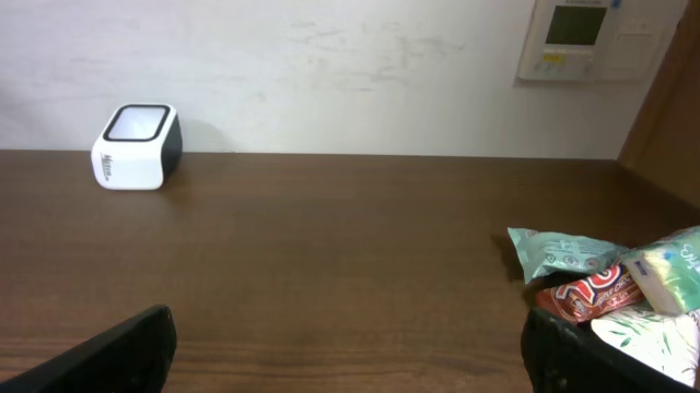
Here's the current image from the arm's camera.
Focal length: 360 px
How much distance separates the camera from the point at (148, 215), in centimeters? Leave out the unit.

43.8

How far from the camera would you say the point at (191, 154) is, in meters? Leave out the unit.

0.607

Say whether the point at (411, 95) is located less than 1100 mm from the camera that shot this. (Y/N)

Y

